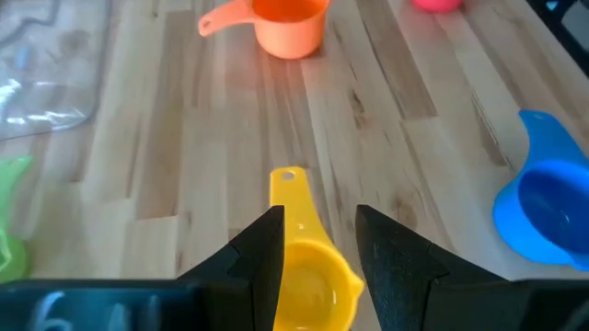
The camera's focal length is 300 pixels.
If the picture were rotated 90 degrees to the right, would the yellow measuring cup located at (322, 286) sit below or above the handle located at (217, 19)?
1. above
2. below
2.
If tape were laid horizontally from the left edge of the picture, which would it reach using less tape, the handle located at (217, 19) or the yellow measuring cup located at (322, 286)?
1. the yellow measuring cup
2. the handle
2.
